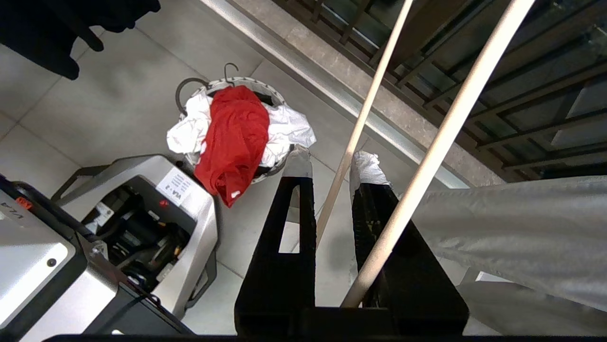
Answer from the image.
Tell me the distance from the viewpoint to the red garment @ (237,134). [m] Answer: 1.009 meters, roughly.
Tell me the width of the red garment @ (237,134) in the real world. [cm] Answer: Maybe 19.5 centimeters.
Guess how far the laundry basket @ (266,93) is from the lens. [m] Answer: I'd say 1.108 meters.
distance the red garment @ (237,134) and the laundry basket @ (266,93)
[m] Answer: Close to 0.205 meters.
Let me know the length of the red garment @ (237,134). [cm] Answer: About 38.6 centimeters, I think.
